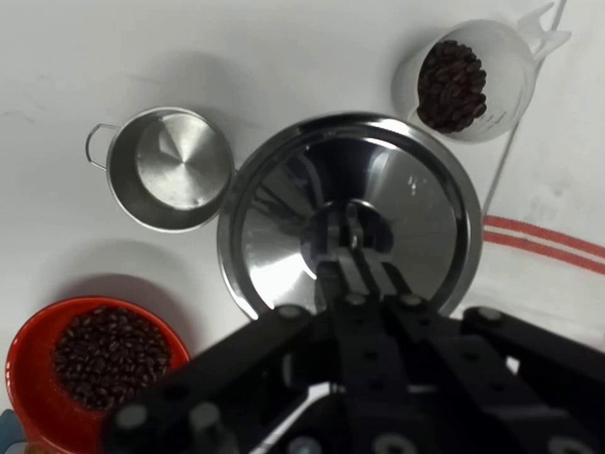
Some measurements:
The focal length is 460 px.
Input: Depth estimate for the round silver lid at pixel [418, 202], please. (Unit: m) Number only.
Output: 0.183
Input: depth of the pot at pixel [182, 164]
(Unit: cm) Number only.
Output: 37.0
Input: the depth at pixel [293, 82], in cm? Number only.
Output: 40.2
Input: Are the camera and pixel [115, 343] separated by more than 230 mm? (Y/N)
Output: Y
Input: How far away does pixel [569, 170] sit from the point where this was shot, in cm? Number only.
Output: 44.2
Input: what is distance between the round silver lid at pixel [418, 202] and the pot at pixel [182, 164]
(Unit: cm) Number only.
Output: 23.8
